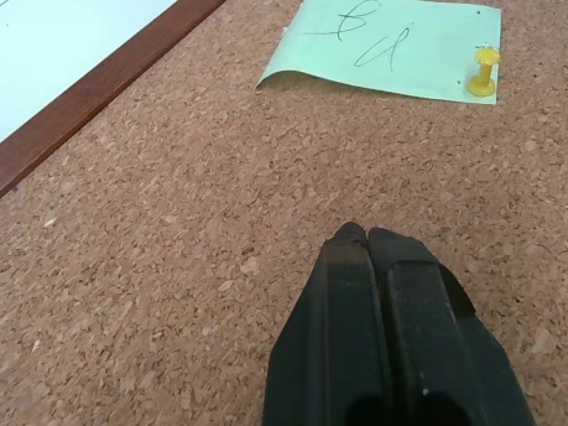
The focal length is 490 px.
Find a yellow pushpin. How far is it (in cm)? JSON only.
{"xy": [480, 83], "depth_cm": 13.5}
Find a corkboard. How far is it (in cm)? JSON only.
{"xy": [109, 311], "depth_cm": 10.6}
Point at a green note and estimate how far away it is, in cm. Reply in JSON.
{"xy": [406, 46], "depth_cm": 15.4}
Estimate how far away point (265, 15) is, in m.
0.18
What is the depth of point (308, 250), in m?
0.11
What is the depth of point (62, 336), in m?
0.10
